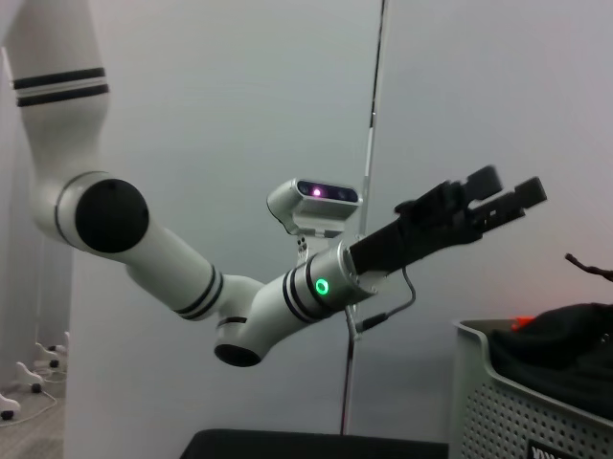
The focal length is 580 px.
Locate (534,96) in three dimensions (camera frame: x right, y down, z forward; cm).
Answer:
(29.1, -17.8, 76.7)

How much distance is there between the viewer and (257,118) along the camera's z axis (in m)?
0.753

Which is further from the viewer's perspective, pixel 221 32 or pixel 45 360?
pixel 45 360

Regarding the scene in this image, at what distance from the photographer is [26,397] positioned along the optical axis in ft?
8.795

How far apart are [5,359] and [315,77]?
2.547m

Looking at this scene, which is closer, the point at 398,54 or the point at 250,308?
the point at 250,308

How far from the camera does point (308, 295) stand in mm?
527

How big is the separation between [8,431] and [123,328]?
6.295 ft

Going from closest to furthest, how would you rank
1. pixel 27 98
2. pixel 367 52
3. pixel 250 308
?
pixel 27 98
pixel 250 308
pixel 367 52

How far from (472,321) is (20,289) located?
2.809m

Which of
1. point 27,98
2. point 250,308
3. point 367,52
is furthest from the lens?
point 367,52

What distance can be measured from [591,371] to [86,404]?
605 millimetres

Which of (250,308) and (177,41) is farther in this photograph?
(177,41)

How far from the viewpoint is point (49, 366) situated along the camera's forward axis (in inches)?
125.15

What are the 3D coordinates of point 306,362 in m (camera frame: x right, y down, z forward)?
(-0.008, 0.177, 0.776)

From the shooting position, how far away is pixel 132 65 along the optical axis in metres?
0.754

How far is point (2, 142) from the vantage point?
8.784 feet

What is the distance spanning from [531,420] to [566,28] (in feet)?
1.674

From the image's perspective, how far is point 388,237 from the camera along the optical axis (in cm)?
48.4

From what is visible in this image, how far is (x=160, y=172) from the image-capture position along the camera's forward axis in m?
0.756

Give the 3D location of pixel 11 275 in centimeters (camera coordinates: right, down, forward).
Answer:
(-145.1, 21.6, 281.7)

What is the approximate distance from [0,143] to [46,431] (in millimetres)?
1299

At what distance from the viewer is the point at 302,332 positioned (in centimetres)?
77.3
